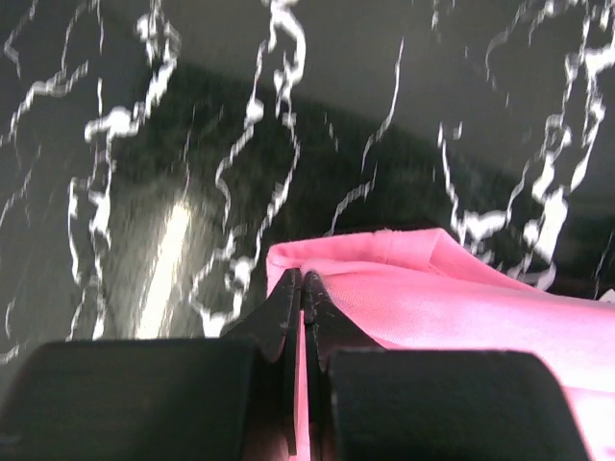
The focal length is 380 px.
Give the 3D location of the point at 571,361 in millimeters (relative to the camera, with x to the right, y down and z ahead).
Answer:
(105, 51, 148)

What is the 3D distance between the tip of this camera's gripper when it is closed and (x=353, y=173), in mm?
52

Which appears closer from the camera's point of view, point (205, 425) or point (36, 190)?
point (205, 425)

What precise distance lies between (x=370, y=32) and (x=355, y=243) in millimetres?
87

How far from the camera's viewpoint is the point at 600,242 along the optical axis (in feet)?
0.56

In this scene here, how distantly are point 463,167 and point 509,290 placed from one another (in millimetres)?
56

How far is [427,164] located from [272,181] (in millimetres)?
68

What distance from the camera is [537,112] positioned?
16.1cm

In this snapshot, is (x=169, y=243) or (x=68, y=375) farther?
(x=169, y=243)

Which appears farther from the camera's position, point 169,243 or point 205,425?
point 169,243

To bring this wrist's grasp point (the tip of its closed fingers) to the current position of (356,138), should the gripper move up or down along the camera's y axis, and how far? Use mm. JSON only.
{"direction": "up", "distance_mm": 60}

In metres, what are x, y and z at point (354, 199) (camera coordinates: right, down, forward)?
(0.020, -0.015, 0.164)

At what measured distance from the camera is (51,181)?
158 mm

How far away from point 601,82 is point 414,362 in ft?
0.62

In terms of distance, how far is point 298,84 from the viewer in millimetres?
156

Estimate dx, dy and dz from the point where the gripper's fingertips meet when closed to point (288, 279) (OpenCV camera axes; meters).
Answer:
(-0.005, -0.003, -0.020)

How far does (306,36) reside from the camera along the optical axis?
0.501 ft

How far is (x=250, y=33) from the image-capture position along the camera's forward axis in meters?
0.15

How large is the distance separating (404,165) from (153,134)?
0.11 meters

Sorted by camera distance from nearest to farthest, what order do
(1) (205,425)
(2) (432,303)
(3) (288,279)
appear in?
(1) (205,425) < (3) (288,279) < (2) (432,303)

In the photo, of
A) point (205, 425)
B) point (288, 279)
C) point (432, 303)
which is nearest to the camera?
point (205, 425)

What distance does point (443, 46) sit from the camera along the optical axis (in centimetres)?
15.5

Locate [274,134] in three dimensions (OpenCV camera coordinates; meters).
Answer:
(-0.015, -0.042, 0.158)

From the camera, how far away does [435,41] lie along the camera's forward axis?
0.508 ft

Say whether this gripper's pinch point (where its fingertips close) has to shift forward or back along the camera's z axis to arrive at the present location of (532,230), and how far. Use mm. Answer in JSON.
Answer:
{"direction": "forward", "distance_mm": 20}

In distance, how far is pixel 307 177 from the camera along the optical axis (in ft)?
0.53

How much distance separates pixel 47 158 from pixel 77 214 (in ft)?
0.09
